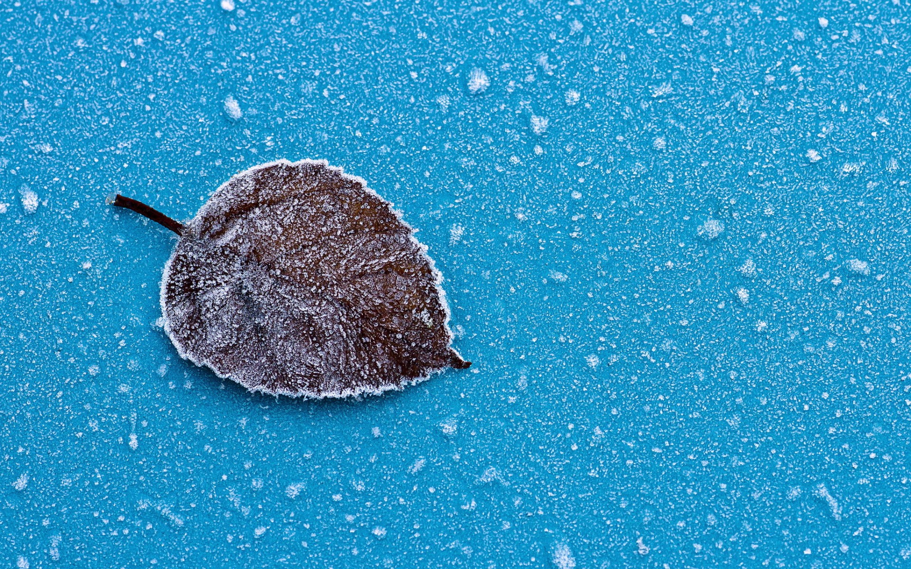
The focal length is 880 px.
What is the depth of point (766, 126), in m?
0.146
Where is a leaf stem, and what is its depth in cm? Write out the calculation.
Pixel: (145, 211)
Edge pixels: (107, 196), (182, 228)
Size in pixels = √((182 − 107)² + (228 − 196)²) = 82 px
True size ≈ 1.3 cm
Distance from the camera = focal length × true size / size in pixels = 880 × 1.3 / 82 = 14.0 cm
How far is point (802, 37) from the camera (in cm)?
14.6
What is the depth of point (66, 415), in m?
0.145
